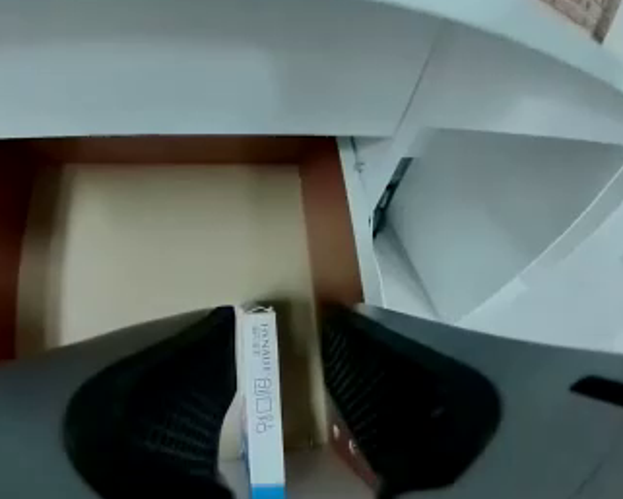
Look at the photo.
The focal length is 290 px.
Which object lies further away from the lens, the surface at (523, 156) or the surface at (352, 179)?
Answer: the surface at (523, 156)
Who's closer to the camera, the surface at (361, 255) or the surface at (305, 103)?
Answer: the surface at (305, 103)
Estimate depth: the surface at (468, 123). Use mm. A rough figure will do.
Answer: around 182 mm
Camera-to-surface at (336, 68) range? Use mm. A rough figure will do.
Answer: around 114 mm
From the camera, how far is the surface at (76, 253)? Use mm. A rough figure will do.
Answer: around 231 mm
